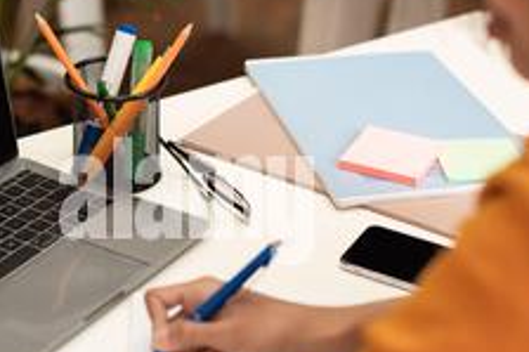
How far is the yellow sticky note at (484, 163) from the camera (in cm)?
122.2
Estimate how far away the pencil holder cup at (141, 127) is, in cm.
116.2
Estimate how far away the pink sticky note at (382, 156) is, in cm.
120.7
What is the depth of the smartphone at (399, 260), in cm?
106.9
